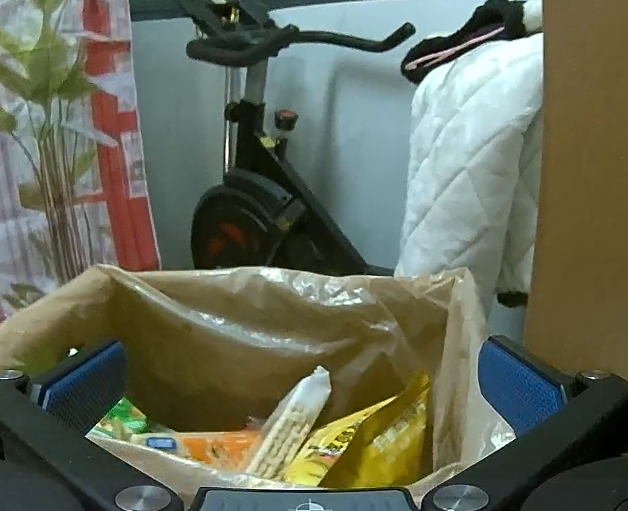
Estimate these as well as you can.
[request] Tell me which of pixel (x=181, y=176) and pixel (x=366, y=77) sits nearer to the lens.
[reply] pixel (x=366, y=77)
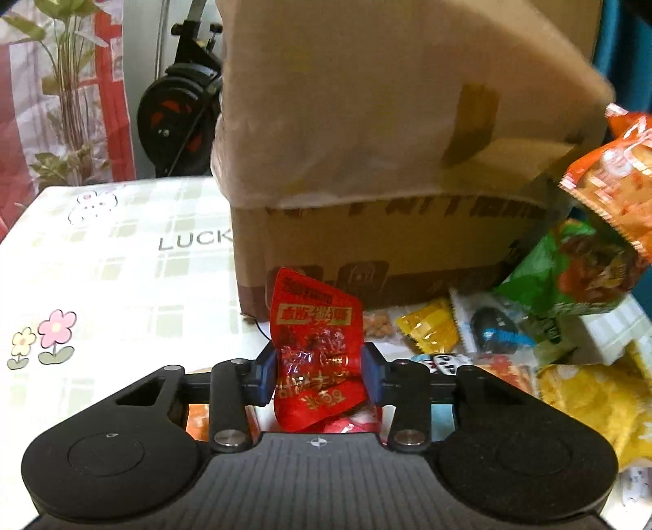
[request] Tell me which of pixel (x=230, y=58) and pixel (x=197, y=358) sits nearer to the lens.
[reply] pixel (x=230, y=58)
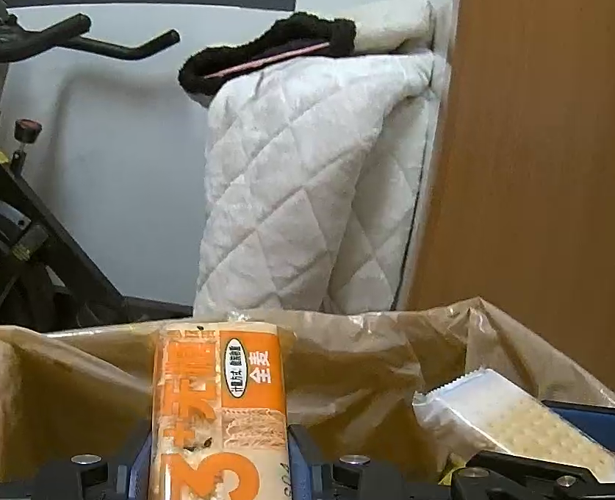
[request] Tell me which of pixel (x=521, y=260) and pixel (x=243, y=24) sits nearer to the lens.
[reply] pixel (x=521, y=260)
